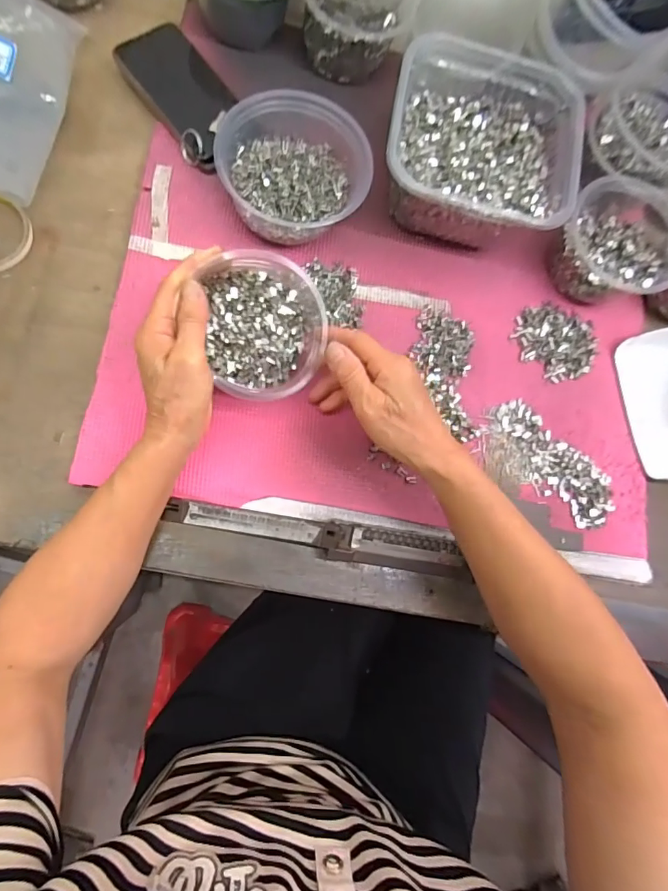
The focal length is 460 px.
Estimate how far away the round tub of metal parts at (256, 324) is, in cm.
38.3
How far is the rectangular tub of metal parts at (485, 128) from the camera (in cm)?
45.0
